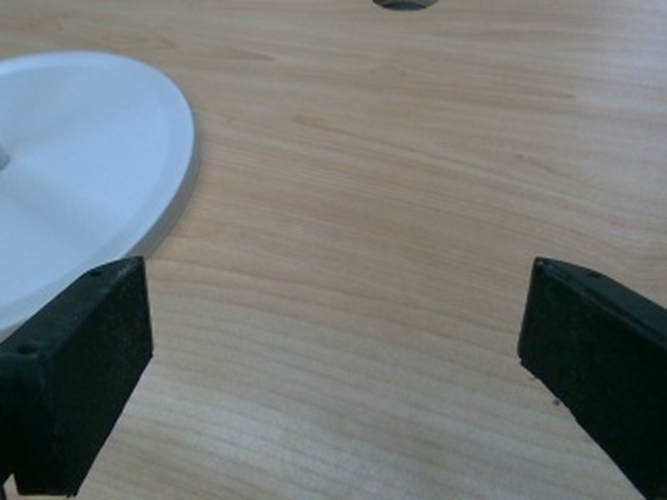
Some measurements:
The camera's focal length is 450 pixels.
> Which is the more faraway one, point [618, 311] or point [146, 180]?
Of point [618, 311] and point [146, 180], the one with the larger depth is point [146, 180].
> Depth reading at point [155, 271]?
Point [155, 271] appears at a camera distance of 7.4 in.
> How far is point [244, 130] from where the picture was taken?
From the lens, point [244, 130] is about 9.5 in away.
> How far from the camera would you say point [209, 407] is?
Point [209, 407] sits 6.0 in from the camera.
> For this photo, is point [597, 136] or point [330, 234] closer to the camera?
Looking at point [597, 136] and point [330, 234], what sits nearer the lens is point [330, 234].
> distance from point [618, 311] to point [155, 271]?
The distance of point [618, 311] from point [155, 271] is about 6.4 in.
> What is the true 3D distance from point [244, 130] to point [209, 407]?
The actual distance between point [244, 130] and point [209, 407] is close to 5.8 in.
